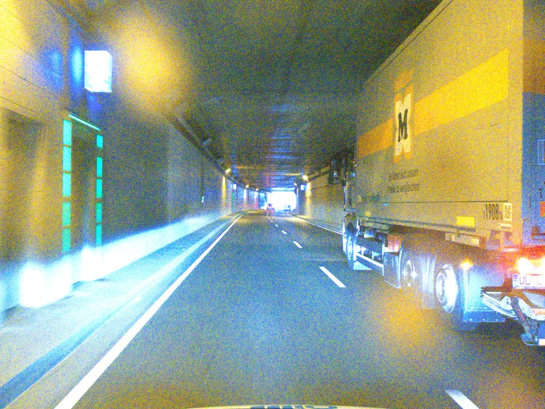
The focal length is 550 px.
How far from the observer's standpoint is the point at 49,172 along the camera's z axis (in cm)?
747

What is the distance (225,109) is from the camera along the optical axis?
63.1ft

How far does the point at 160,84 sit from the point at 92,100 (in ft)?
19.7

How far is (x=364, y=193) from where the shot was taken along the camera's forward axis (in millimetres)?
11509

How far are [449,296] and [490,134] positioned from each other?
2.16m

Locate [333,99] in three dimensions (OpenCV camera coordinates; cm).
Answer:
(194, -316, 1740)

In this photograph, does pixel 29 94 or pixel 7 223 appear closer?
pixel 7 223

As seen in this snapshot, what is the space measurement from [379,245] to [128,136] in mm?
5446

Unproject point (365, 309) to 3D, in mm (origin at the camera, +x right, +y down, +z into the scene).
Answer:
(1339, 1453, 7974)

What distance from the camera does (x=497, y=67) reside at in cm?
542

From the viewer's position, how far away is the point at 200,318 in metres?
7.41

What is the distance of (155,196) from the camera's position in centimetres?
1439

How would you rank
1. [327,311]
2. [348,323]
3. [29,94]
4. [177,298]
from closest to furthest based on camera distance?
1. [29,94]
2. [348,323]
3. [327,311]
4. [177,298]

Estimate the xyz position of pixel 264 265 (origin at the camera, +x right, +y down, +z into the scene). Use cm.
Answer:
(-21, 142, 1342)

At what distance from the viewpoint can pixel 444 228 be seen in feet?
22.9

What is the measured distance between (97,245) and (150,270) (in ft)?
5.24

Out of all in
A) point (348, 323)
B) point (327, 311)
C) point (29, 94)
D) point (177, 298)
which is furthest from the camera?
point (177, 298)

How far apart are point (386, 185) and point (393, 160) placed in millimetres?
587

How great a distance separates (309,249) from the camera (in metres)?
18.5

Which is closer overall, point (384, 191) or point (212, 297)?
point (212, 297)

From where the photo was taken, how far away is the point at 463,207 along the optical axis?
6.24 m

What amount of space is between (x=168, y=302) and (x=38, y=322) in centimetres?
249

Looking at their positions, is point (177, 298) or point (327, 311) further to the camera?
point (177, 298)
